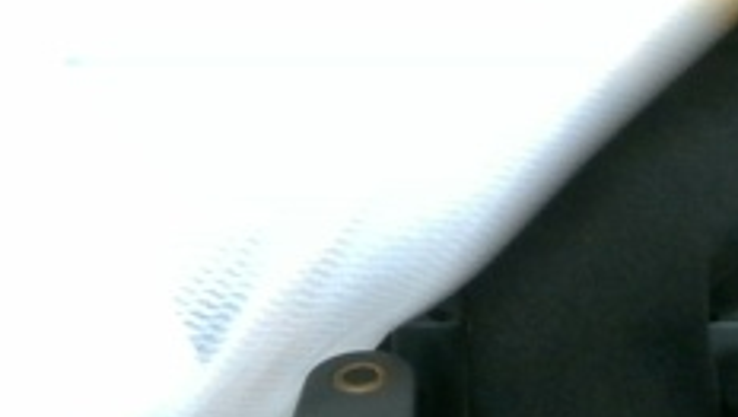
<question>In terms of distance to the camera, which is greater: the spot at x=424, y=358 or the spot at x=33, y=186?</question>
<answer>The spot at x=33, y=186</answer>
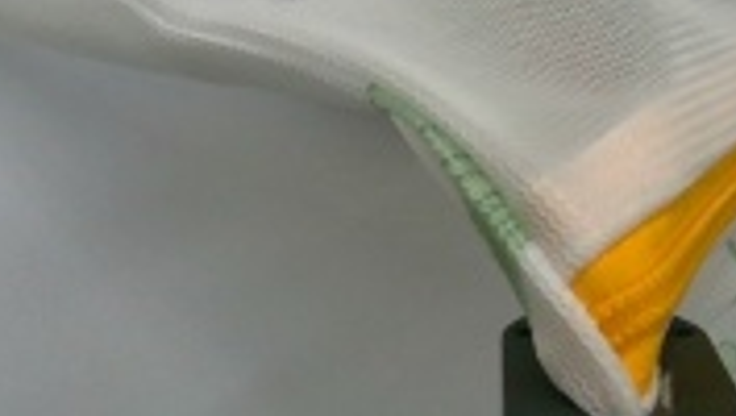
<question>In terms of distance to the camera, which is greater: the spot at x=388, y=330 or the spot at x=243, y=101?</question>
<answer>The spot at x=243, y=101</answer>
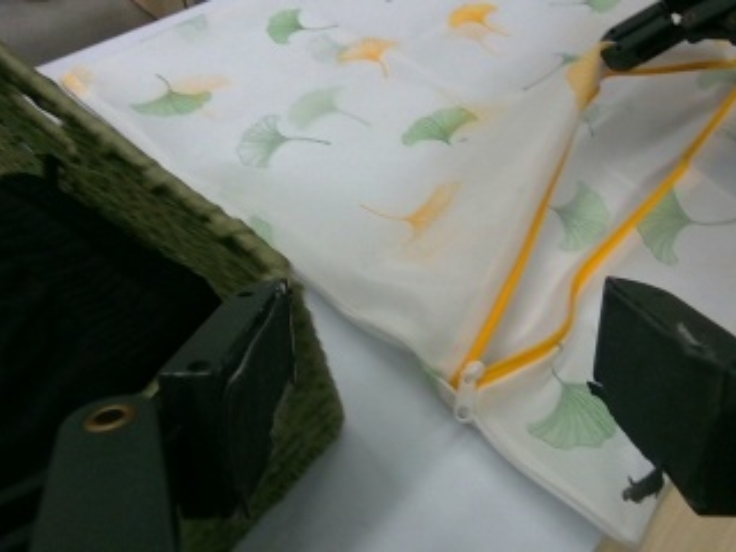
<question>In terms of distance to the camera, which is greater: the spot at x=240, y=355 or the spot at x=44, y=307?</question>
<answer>The spot at x=44, y=307</answer>
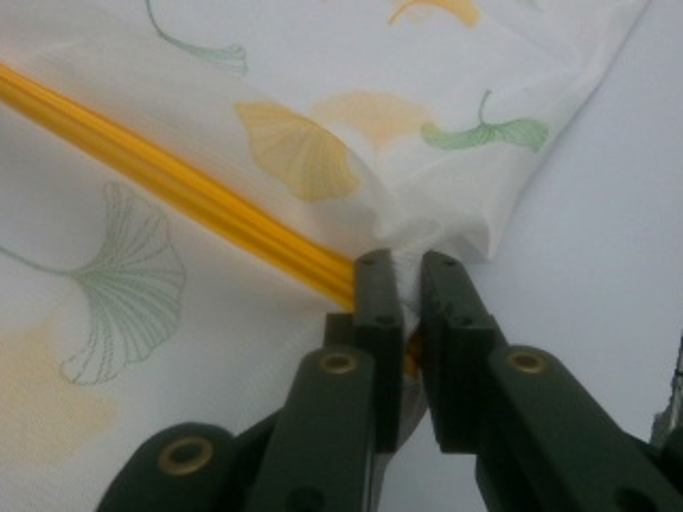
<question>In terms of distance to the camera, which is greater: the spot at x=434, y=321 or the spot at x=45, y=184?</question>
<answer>The spot at x=45, y=184</answer>
